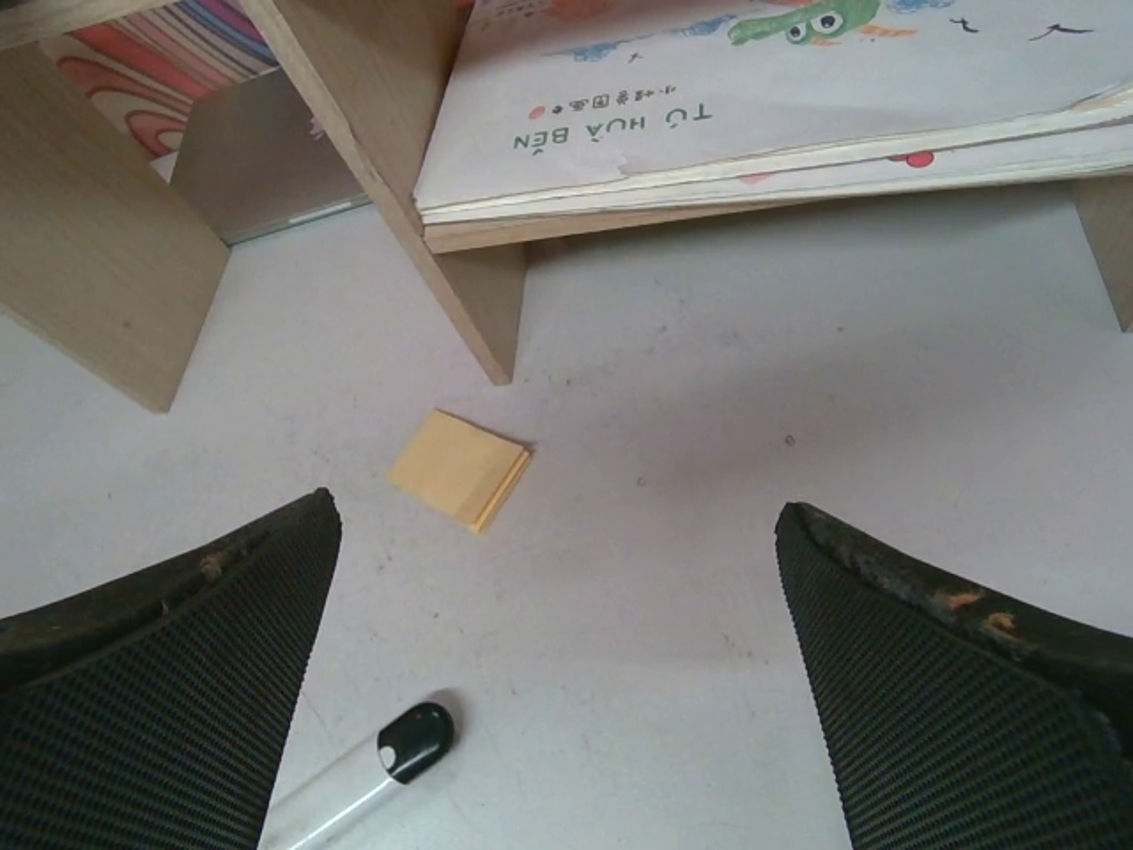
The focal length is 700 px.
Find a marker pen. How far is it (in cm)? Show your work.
Location: (354, 781)
Opposite edges: (340, 756), (375, 807)
Apparent size = √((375 - 340)² + (807 - 756)²) = 62 px
Actual size ≈ 2.9 cm
Depth = focal length × actual size / apparent size = 700 × 2.9 / 62 = 32.7 cm
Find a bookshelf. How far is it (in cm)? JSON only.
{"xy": [107, 195], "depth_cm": 44.2}
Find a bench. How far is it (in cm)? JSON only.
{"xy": [709, 461], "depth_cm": 35.8}
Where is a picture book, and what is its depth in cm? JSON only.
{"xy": [744, 89], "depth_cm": 27.8}
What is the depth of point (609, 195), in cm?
28.1
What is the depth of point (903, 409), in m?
0.344
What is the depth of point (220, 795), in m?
0.100
